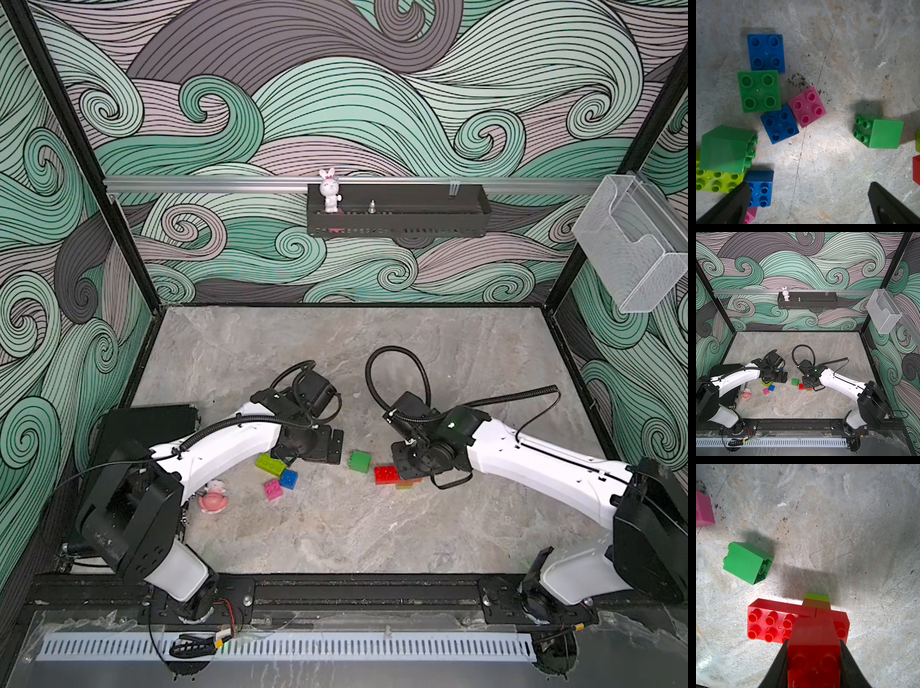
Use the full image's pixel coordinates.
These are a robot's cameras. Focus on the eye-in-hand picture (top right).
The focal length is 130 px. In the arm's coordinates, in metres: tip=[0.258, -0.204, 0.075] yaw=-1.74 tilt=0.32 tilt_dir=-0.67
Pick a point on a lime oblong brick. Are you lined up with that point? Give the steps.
Lime oblong brick: pixel (706, 180)
Where the gripper would land: (800, 145)
Gap right in the image ≈ -0.102 m
Gap up in the image ≈ -0.021 m
Image right, in the arm's axes = (cos(yaw), sin(yaw)) = (cos(-1.74), sin(-1.74)) = (-0.168, -0.986)
Image up, in the arm's axes = (-sin(yaw), cos(yaw)) = (0.986, -0.168)
Move = gap right × image right + gap up × image up = -0.102 × (-0.168, -0.986) + (-0.021) × (0.986, -0.168) = (-0.004, 0.104) m
Target = tip + move = (0.258, -0.204) + (-0.004, 0.104) = (0.254, -0.100) m
Length of the move = √((-0.004)² + 0.104²) = 0.104 m
Lined up (within 0.02 m)? 0.104 ≥ 0.02, so no
